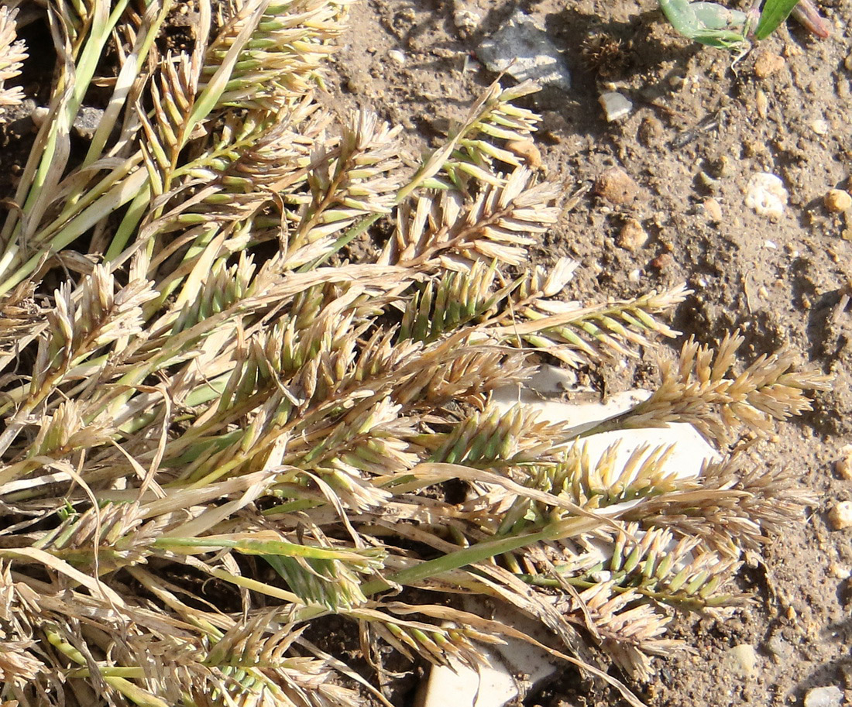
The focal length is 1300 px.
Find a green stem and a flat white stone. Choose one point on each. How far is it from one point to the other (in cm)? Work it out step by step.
Green stem: at (482, 553), depth: about 15.2 cm
Flat white stone: at (524, 53), depth: about 19.6 cm
Gap in the image plane: about 6.9 cm
Depth gap = 19.6 - 15.2 = 4.4 cm
Straight-line distance = sqrt(gap in the image plane^2 + depth gap^2) = sqrt(6.9^2 + 4.4^2) = 8.2 cm
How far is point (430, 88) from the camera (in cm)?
19.4
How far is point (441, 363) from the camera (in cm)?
14.8
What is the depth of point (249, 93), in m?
0.162
